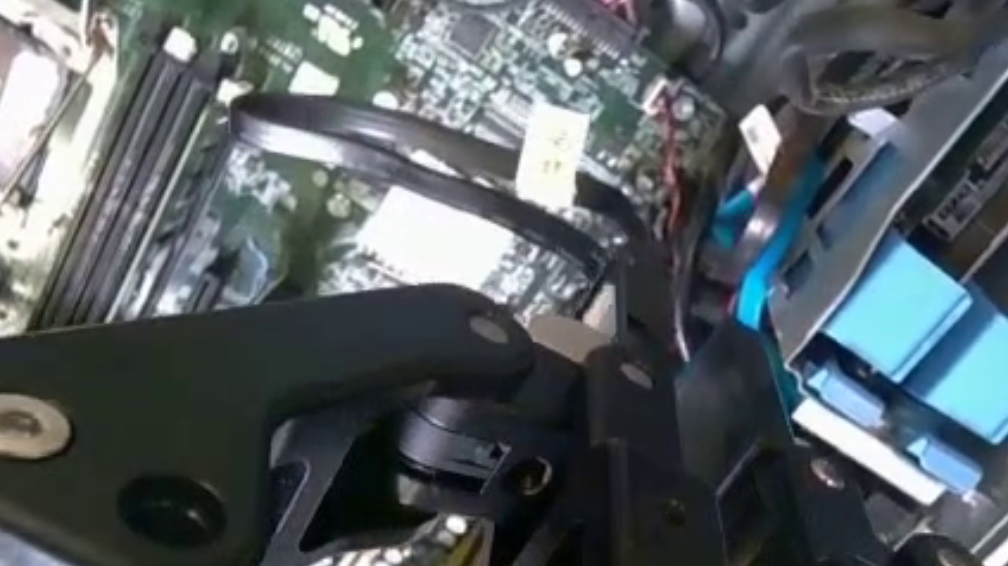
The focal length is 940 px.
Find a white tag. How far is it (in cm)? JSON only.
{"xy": [555, 131], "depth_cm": 21.1}
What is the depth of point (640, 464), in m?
0.098
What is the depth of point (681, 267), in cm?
27.1
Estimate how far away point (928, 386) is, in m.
0.220
